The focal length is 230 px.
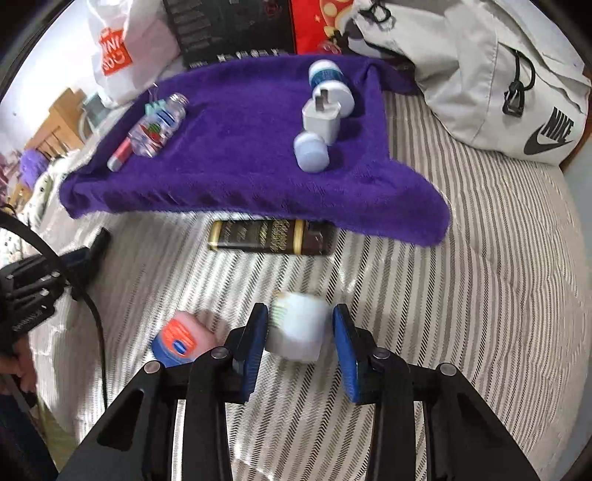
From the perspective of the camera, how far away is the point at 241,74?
21.9cm

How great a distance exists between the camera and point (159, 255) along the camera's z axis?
15.4cm

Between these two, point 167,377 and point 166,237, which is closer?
point 167,377

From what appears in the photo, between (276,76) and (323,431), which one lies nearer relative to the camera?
(323,431)

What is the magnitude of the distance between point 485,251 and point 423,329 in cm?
8.3

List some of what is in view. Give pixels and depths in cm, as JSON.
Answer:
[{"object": "bed", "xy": [481, 259], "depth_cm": 13.1}, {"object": "tube", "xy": [298, 329], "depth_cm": 9.7}]

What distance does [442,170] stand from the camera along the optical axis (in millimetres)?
163

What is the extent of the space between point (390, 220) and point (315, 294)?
62 millimetres

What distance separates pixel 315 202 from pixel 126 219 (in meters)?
0.18

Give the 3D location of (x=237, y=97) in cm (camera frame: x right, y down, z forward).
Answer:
(-7.5, -18.2, 21.7)

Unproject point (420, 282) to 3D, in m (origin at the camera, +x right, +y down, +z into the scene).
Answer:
(0.076, 0.020, 0.130)

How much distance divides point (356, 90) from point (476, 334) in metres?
0.25

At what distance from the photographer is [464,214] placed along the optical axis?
14.5 cm

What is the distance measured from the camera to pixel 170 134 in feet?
0.64

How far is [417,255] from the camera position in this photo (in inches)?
5.38

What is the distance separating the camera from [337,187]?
11.4 centimetres

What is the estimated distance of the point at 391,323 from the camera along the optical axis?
0.12 metres
